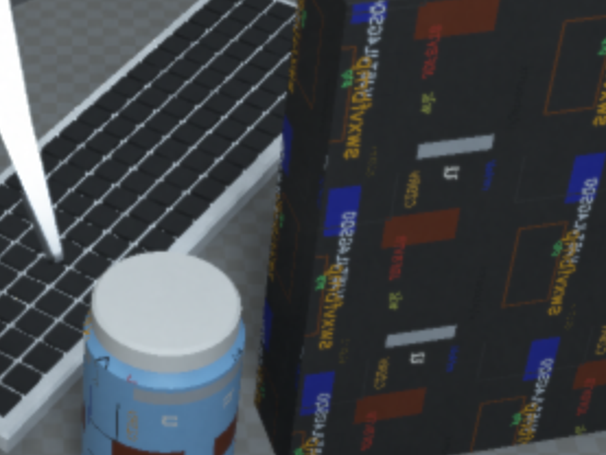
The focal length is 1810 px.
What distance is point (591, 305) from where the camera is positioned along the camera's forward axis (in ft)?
3.01

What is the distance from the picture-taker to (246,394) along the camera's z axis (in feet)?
3.22

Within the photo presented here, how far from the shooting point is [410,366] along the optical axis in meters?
0.91

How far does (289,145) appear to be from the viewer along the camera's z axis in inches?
33.46

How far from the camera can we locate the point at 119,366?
0.82 metres

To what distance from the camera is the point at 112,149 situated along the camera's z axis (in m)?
1.10

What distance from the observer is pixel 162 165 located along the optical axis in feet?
3.59

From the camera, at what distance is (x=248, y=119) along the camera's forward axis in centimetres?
113.7
